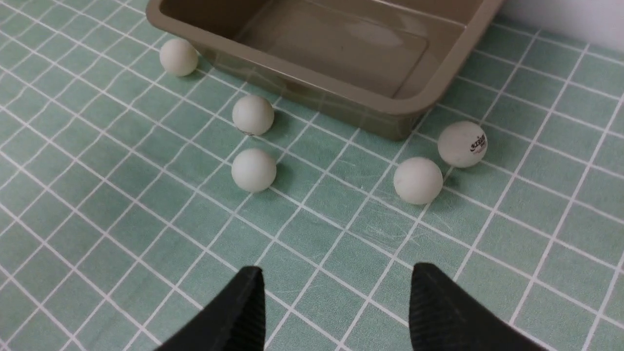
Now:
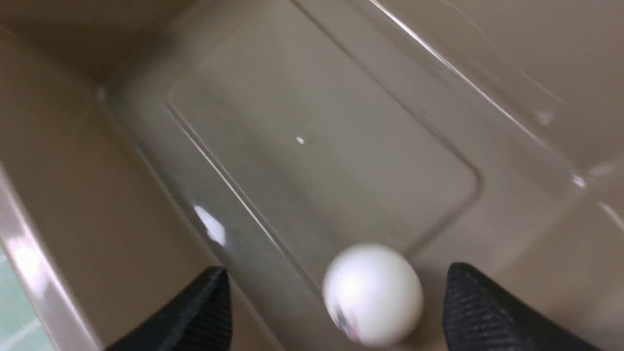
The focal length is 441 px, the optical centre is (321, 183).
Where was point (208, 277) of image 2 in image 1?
on the gripper
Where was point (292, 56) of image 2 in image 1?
out of view
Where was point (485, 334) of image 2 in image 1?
on the gripper
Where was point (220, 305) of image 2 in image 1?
on the gripper
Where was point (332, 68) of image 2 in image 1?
out of view
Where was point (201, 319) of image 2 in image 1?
on the gripper
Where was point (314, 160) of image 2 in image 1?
[300, 21]
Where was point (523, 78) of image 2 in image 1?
out of view
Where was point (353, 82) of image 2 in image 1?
out of view
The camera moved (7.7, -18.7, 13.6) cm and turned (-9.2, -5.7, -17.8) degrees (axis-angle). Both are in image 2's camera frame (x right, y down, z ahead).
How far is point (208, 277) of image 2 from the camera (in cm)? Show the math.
Match in image 1: it moves with the camera, so can't triangulate
Depth by eye ≈ 10.7 cm
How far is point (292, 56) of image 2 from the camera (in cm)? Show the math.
Match in image 1: out of view, so can't triangulate
Depth by eye ≈ 25.3 cm
